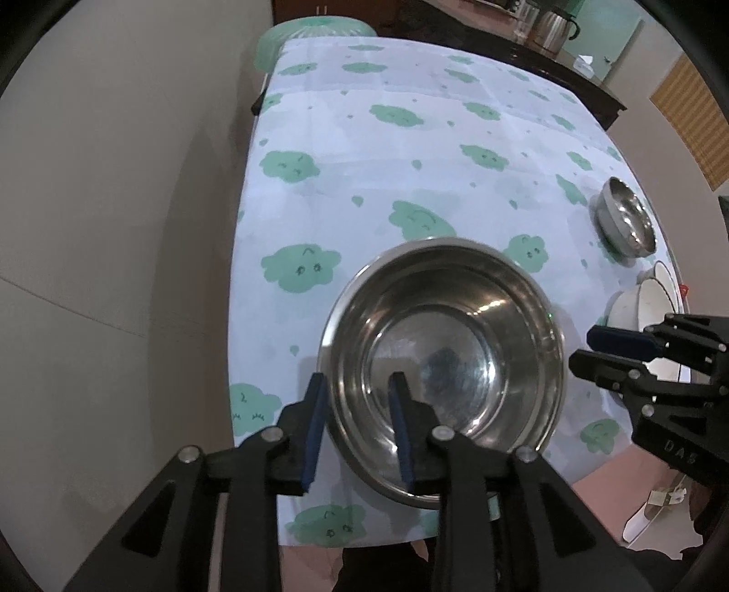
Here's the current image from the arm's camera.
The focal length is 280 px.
Query: If you measured from the camera, would the spot at pixel (241, 384) or the spot at pixel (521, 458) be closer?
Result: the spot at pixel (521, 458)
Query: Estimate depth: the spot at pixel (303, 253).
Result: 23.7 cm
Query: Measure the straight-line distance from the spot at pixel (521, 458) to the spot at pixel (303, 253).
Result: 21.9 cm
Query: Does the spot at pixel (360, 155) sit beyond the 10 cm mark from the camera?
Result: yes
Query: Find the real distance, not the image one, between the spot at pixel (275, 399) and the spot at pixel (241, 384).
Result: 3.1 cm
